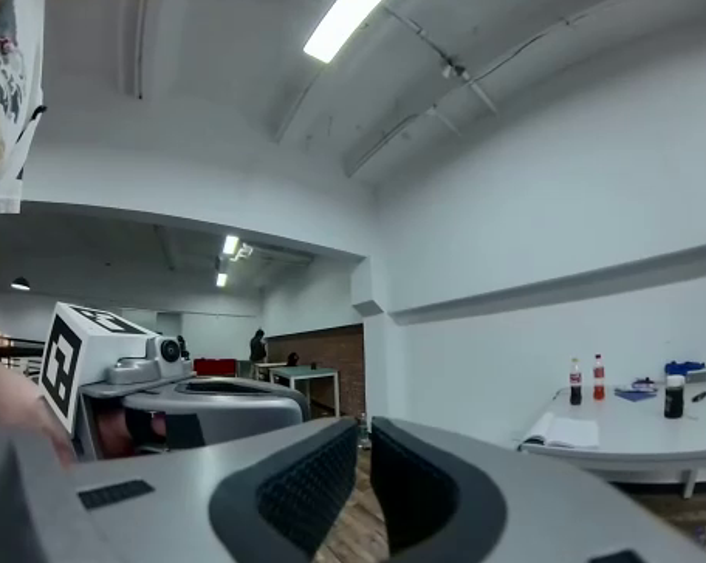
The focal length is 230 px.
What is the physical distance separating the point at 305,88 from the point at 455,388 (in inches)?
117.82

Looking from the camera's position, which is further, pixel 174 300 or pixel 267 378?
pixel 174 300

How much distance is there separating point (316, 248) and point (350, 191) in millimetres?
915

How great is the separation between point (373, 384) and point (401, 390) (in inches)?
13.01

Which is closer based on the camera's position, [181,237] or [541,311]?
[541,311]

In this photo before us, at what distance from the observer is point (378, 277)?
8.649 feet

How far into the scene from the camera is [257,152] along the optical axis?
7.209 ft

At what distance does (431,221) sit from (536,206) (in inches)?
38.88

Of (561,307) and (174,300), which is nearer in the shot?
(561,307)

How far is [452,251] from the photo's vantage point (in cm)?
198.8

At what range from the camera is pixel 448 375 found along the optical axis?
198.1cm

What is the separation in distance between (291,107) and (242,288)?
17.460 feet

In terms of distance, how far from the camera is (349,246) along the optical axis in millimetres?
2603

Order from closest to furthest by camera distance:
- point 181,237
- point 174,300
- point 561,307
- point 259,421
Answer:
point 259,421, point 561,307, point 181,237, point 174,300

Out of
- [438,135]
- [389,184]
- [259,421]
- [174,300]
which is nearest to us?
[259,421]

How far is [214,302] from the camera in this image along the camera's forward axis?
579.4cm

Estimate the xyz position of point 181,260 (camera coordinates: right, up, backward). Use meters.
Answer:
(-4.352, 0.607, -5.279)

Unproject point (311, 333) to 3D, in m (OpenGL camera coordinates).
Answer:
(-0.785, -0.980, -4.346)

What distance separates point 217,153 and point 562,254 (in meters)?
2.936

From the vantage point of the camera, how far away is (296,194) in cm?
236.2

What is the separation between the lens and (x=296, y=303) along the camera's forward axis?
15.929 feet

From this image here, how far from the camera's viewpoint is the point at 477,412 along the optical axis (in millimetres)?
1658

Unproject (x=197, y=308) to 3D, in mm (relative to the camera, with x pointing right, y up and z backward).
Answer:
(-4095, -643, -5524)
